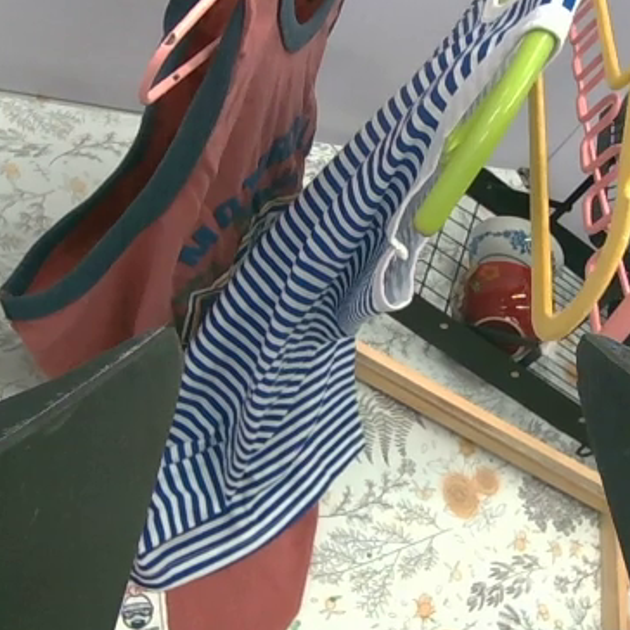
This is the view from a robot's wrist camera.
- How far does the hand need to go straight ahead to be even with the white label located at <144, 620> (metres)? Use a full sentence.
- The approach depth from the fingertips to the white label located at <144, 620> is about 0.023m.
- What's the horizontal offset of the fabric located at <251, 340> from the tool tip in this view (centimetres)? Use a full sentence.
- The arm's lateral step to align the jaws with the fabric located at <251, 340> is 8.2cm left.
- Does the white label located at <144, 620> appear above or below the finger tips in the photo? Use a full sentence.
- The white label located at <144, 620> appears below the finger tips in the photo.
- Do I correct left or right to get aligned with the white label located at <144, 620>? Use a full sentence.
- Relative to my fingers, the white label located at <144, 620> is on my left.
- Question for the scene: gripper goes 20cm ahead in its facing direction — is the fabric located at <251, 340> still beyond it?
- no
